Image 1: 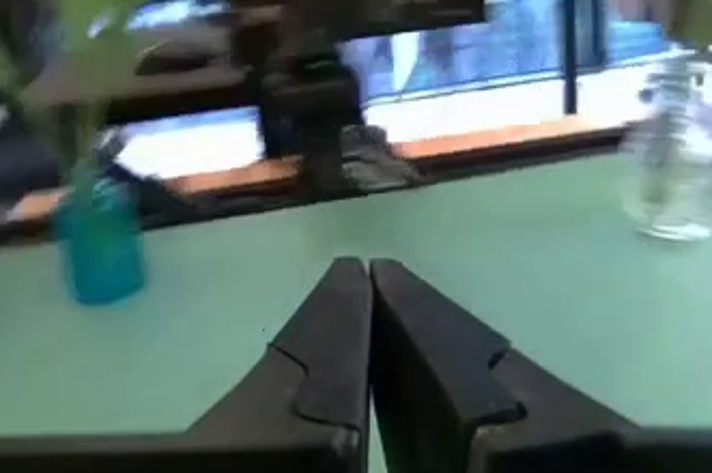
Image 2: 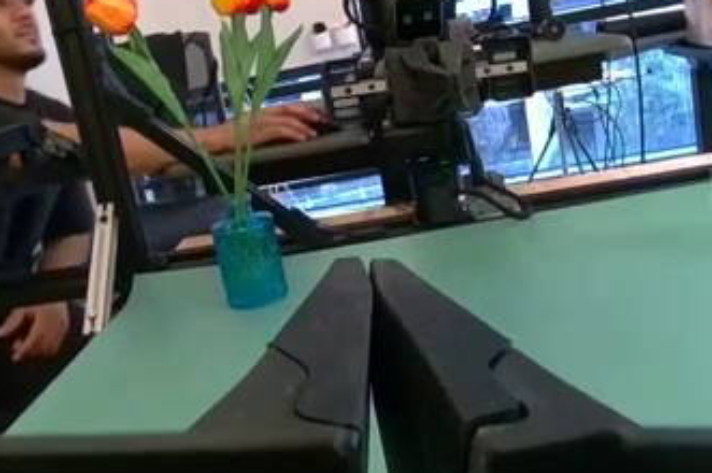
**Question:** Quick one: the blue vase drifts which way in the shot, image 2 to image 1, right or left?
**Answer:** left

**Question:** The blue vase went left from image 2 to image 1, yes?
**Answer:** yes

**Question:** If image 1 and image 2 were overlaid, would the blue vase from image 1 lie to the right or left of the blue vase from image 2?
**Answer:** left

